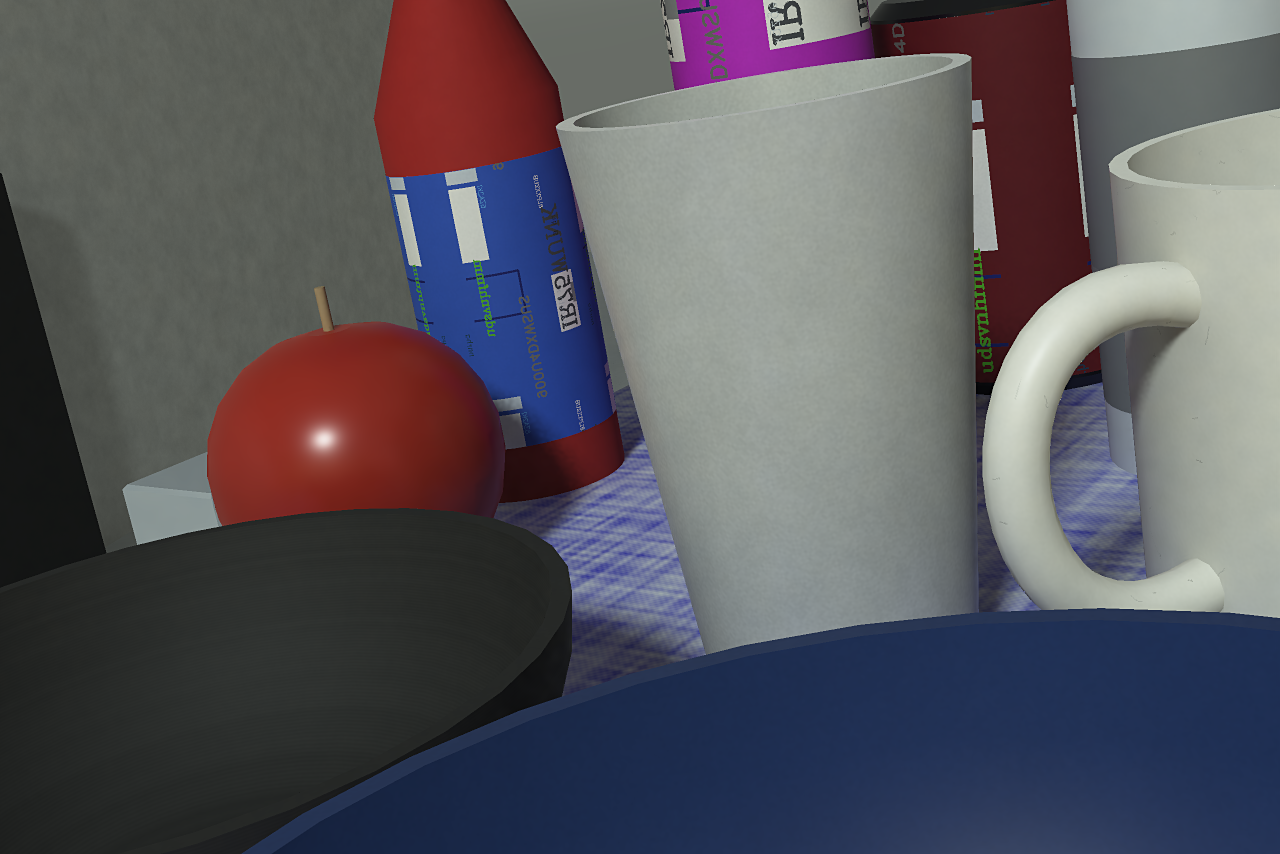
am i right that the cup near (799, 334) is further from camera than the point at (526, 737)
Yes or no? Yes.
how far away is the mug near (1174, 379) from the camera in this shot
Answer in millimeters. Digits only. 256
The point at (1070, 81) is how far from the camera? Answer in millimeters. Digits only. 427
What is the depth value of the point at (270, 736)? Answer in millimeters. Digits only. 293
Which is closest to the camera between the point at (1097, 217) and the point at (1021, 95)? point at (1097, 217)
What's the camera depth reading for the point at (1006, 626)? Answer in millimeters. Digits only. 172
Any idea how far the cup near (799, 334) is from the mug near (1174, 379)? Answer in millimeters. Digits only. 59
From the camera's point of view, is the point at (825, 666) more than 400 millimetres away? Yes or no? No.
